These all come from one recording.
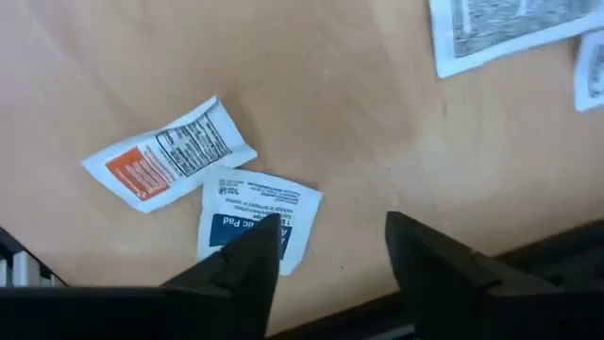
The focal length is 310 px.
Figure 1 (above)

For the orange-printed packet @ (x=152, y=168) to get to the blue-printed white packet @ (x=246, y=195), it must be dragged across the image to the right.
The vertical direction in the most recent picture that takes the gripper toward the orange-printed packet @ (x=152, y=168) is up.
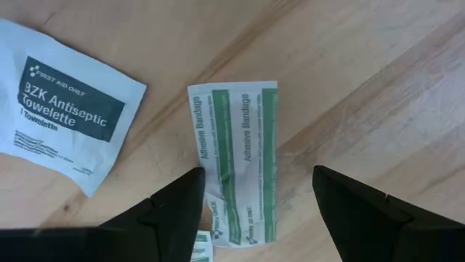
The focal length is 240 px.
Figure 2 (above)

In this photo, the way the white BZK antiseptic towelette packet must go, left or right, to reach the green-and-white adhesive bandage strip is right.
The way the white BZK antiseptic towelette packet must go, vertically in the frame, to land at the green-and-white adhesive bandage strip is down.
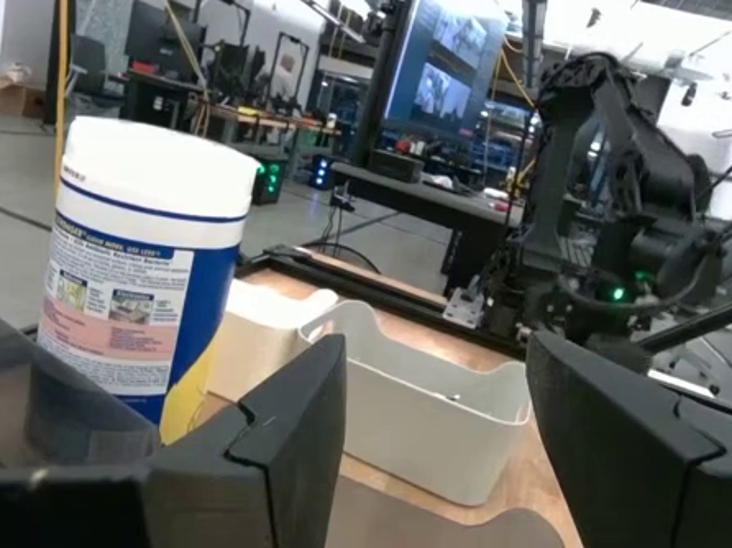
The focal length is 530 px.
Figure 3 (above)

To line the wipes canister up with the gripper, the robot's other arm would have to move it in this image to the right.
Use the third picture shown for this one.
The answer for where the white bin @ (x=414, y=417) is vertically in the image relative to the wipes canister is down.
